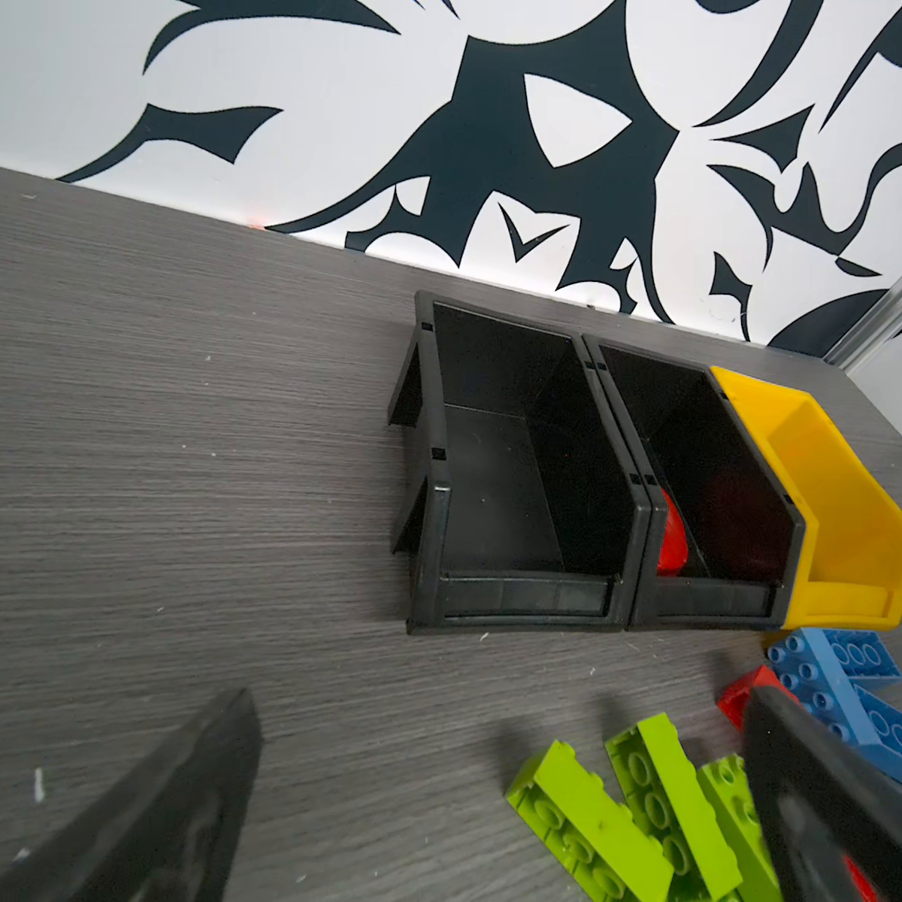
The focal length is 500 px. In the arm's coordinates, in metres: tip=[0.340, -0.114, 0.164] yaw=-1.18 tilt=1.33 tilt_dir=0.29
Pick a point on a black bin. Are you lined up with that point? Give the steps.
Black bin: pixel (524, 515)
Going straight down, the gripper lands at: (338, 884)
Error right in the picture ≈ 0.084 m
Error up in the picture ≈ 0.183 m
Picture right, in the arm's axes = (cos(yaw), sin(yaw)) = (cos(-1.18), sin(-1.18)) = (0.381, -0.925)
Picture up, in the arm's axes = (-sin(yaw), cos(yaw)) = (0.925, 0.381)
Move = error right × picture right + error up × picture up = 0.084 × (0.381, -0.925) + 0.183 × (0.925, 0.381) = (0.201, -0.008) m
New position = tip + move = (0.340, -0.114) + (0.201, -0.008) = (0.541, -0.122) m
Length of the move = √(0.201² + (-0.008)²) = 0.201 m
Lined up (within 0.02 m)? 0.201 ≥ 0.02, so no
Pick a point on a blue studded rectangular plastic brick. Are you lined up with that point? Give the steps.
Blue studded rectangular plastic brick: pixel (860, 649)
Going straight down, the gripper lands at: (338, 884)
Error right in the picture ≈ 0.316 m
Error up in the picture ≈ 0.123 m
Picture right, in the arm's axes = (cos(yaw), sin(yaw)) = (cos(-1.18), sin(-1.18)) = (0.381, -0.925)
Picture up, in the arm's axes = (-sin(yaw), cos(yaw)) = (0.925, 0.381)
Move = error right × picture right + error up × picture up = 0.316 × (0.381, -0.925) + 0.123 × (0.925, 0.381) = (0.234, -0.245) m
New position = tip + move = (0.340, -0.114) + (0.234, -0.245) = (0.574, -0.359) m
Length of the move = √(0.234² + (-0.245)²) = 0.339 m
Lined up (within 0.02 m)? 0.339 ≥ 0.02, so no
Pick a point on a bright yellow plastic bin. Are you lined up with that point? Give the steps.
Bright yellow plastic bin: pixel (860, 540)
Going straight down, the gripper lands at: (338, 884)
Error right in the picture ≈ 0.346 m
Error up in the picture ≈ 0.198 m
Picture right, in the arm's axes = (cos(yaw), sin(yaw)) = (cos(-1.18), sin(-1.18)) = (0.381, -0.925)
Picture up, in the arm's axes = (-sin(yaw), cos(yaw)) = (0.925, 0.381)
Move = error right × picture right + error up × picture up = 0.346 × (0.381, -0.925) + 0.198 × (0.925, 0.381) = (0.315, -0.245) m
New position = tip + move = (0.340, -0.114) + (0.315, -0.245) = (0.655, -0.359) m
Length of the move = √(0.315² + (-0.245)²) = 0.399 m
Lined up (within 0.02 m)? 0.399 ≥ 0.02, so no
